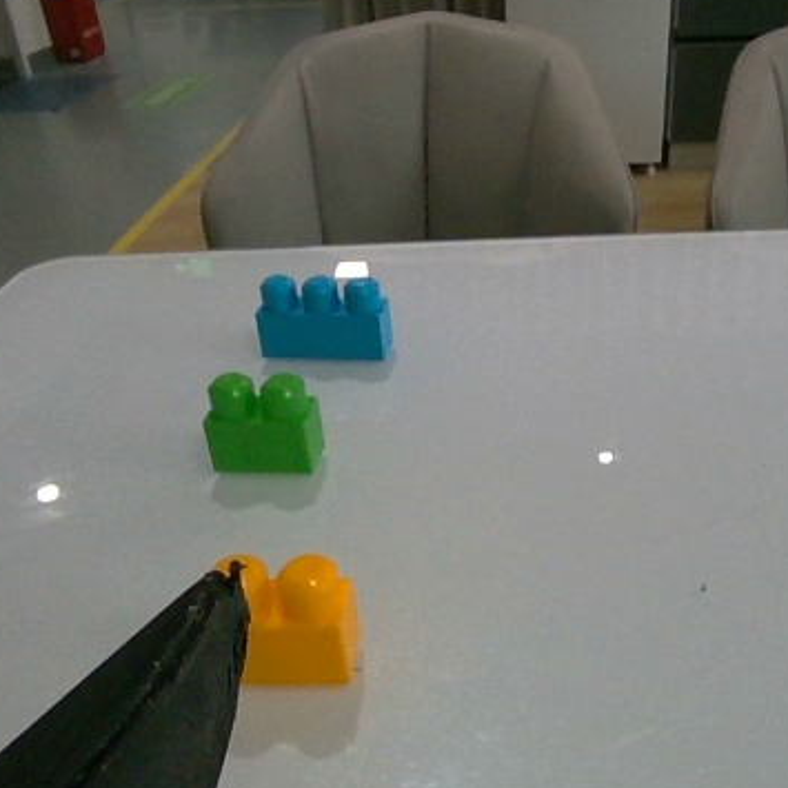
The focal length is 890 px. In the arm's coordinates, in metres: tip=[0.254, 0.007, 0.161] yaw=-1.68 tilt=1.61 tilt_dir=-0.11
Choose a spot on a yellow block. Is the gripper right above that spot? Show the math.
Yellow block: at (296, 620)
Spot straight below the gripper: below the picture
Gap right in the picture ≈ -0.092 m
Gap up in the picture ≈ 0.208 m
Picture right, in the arm's axes = (cos(yaw), sin(yaw)) = (cos(-1.68), sin(-1.68)) = (-0.109, -0.994)
Picture up, in the arm's axes = (-sin(yaw), cos(yaw)) = (0.994, -0.109)
Move = gap right × picture right + gap up × picture up = -0.092 × (-0.109, -0.994) + 0.208 × (0.994, -0.109) = (0.217, 0.069) m
Goal = tip + move = (0.254, 0.007) + (0.217, 0.069) = (0.471, 0.076) m
Distance to move = √(0.217² + 0.069²) = 0.228 m
Lined up (within 0.02 m)? 0.228 ≥ 0.02, so no
